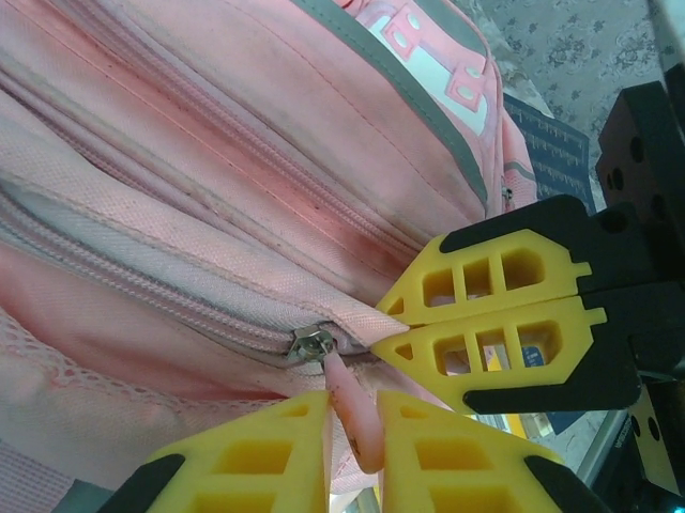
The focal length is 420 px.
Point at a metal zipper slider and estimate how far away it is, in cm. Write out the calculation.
Location: (313, 344)
Edges: (293, 342), (333, 345)
Size in pixels = sqrt((333 - 293)^2 + (345 - 342)^2) = 40 px
Physical size: about 1.0 cm
Depth = focal length * physical size / size in pixels = 420 * 1.0 / 40 = 10.5 cm
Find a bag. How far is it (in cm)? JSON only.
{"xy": [148, 235], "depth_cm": 9.4}
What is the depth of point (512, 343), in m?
0.11
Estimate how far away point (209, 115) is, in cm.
12.0
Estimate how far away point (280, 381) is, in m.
0.12
